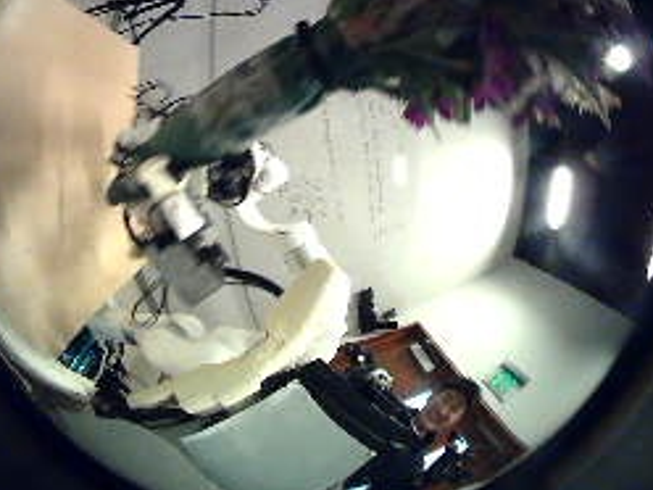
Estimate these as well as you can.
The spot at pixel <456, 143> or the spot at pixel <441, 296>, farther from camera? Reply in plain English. My answer is the spot at pixel <441, 296>.
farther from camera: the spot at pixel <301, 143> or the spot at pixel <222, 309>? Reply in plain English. It would be the spot at pixel <222, 309>.
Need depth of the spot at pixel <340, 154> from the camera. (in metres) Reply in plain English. Maybe 0.994 m.
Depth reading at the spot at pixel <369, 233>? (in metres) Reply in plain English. I'd say 1.247 m.
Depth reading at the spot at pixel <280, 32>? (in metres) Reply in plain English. Around 0.627 m.
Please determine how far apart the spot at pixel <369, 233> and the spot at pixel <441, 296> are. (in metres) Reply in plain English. I get 1.022 m.
